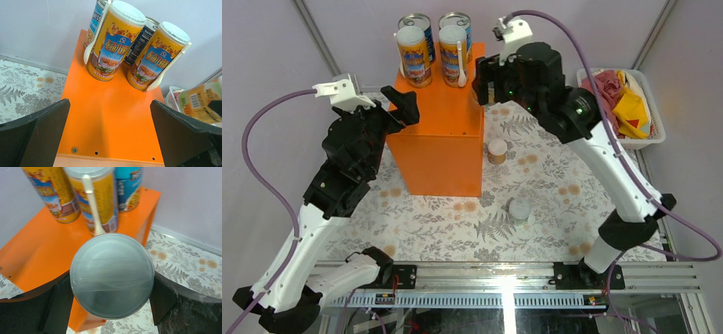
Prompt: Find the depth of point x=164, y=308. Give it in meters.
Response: 0.091m

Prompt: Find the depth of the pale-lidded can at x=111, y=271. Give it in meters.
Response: 0.112m

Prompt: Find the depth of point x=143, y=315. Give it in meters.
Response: 0.525m

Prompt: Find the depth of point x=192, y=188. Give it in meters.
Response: 0.463m

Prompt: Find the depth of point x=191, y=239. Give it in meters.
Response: 0.648m

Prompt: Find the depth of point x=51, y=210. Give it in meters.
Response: 0.273m

